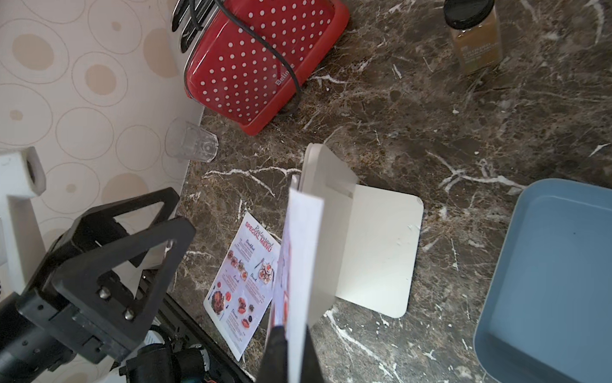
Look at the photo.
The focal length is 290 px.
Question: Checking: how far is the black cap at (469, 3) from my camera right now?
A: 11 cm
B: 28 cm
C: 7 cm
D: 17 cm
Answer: B

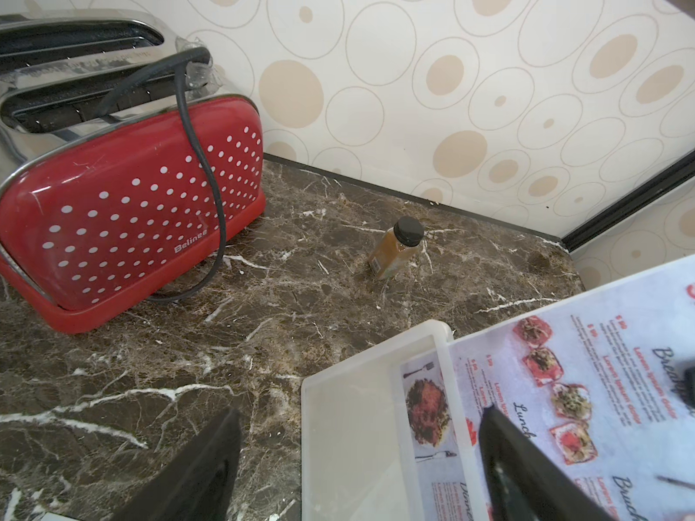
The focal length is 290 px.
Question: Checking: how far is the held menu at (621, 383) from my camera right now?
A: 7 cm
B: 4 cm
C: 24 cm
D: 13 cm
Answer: D

